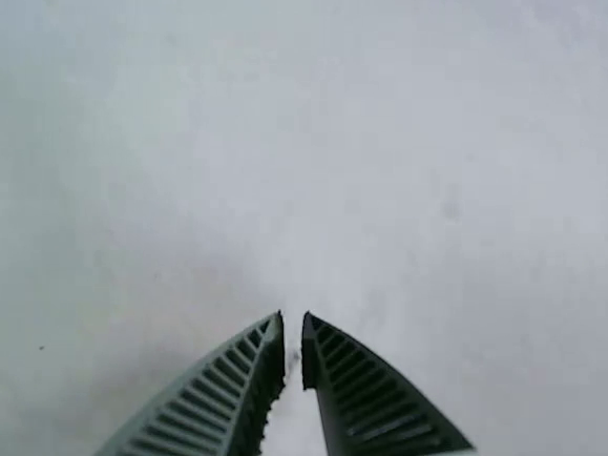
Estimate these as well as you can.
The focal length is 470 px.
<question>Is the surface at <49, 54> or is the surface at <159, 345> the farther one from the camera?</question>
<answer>the surface at <49, 54></answer>
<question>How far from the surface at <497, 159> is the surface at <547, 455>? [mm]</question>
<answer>119 millimetres</answer>
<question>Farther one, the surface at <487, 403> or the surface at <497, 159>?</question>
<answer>the surface at <497, 159></answer>
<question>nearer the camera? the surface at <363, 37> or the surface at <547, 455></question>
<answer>the surface at <547, 455></answer>
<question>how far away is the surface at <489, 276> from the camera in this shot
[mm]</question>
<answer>188 millimetres</answer>
